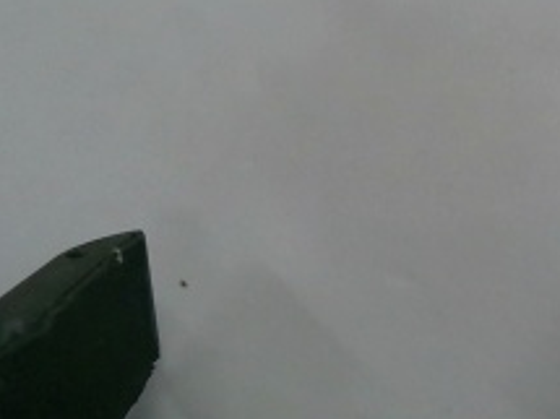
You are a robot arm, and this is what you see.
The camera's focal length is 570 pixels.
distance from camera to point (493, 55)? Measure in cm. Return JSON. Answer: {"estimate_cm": 12.6}
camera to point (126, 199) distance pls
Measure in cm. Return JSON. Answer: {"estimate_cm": 12.3}
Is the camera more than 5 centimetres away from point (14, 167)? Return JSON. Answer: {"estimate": true}
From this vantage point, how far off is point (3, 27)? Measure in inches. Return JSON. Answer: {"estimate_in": 5.8}
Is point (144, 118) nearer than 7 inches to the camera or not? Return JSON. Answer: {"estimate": true}
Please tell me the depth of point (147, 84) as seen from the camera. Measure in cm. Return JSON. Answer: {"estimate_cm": 13.4}
